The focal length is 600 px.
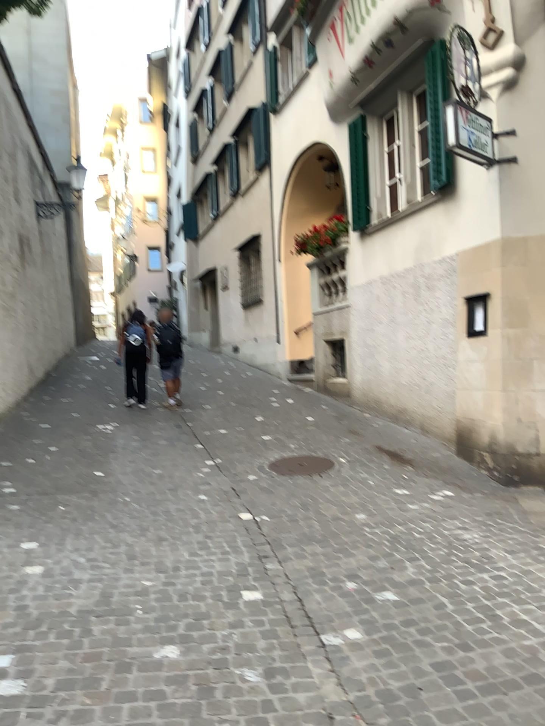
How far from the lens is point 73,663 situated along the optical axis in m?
2.54

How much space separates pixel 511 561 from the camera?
3611mm

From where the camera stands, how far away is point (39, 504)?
15.9 feet

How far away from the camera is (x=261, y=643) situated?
2.76 m

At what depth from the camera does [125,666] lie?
2533 mm

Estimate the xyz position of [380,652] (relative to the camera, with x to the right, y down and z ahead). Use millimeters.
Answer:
(481, 1313, 2660)

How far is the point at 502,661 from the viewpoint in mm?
2525

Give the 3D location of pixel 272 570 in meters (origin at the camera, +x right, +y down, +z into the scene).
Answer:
(0.01, 1.29, 3.62)

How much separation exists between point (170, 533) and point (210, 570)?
724 mm

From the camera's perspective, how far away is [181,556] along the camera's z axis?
3.81 meters

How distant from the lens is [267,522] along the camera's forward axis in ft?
14.8

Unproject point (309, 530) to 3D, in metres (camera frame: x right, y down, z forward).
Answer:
(0.27, 1.26, 4.32)

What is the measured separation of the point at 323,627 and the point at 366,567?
0.78 metres

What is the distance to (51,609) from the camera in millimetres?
3020

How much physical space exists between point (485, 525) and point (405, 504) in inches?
27.1
